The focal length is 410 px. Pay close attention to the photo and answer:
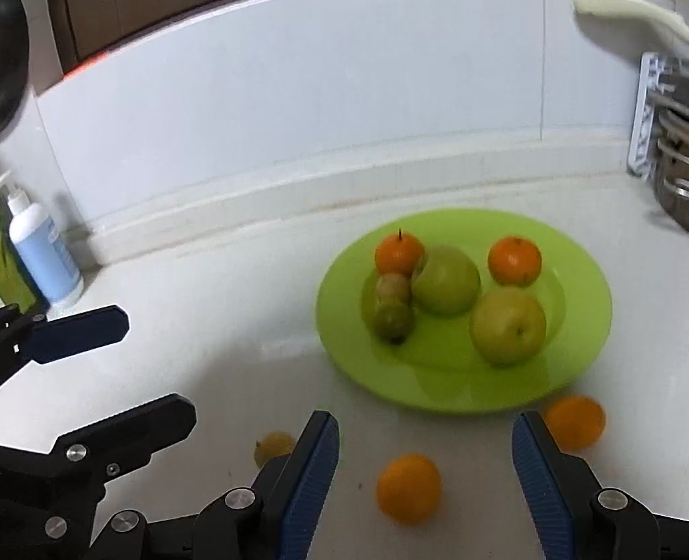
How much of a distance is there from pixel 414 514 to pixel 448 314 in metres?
0.146

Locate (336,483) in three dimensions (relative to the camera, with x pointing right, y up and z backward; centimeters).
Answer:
(-0.9, -11.5, -21.7)

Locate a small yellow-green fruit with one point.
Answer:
(274, 446)

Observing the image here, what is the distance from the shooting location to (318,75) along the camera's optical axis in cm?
38.8

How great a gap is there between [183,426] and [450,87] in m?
0.401

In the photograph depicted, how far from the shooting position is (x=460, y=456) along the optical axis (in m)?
0.212

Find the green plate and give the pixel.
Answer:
(580,317)

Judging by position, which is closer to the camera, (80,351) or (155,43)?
(80,351)

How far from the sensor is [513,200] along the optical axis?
413mm

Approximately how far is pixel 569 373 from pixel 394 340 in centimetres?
11.9

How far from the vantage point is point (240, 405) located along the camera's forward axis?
27.6 centimetres

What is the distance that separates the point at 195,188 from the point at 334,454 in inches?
16.50

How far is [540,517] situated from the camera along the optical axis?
77 millimetres

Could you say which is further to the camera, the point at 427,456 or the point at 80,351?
the point at 427,456

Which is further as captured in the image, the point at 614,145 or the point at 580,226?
the point at 614,145

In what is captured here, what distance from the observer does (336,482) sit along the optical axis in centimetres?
21.7

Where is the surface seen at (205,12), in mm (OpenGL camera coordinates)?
(-162, 281, -355)

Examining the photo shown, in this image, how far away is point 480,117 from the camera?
1.359 feet

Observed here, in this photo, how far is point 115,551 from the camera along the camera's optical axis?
59 mm
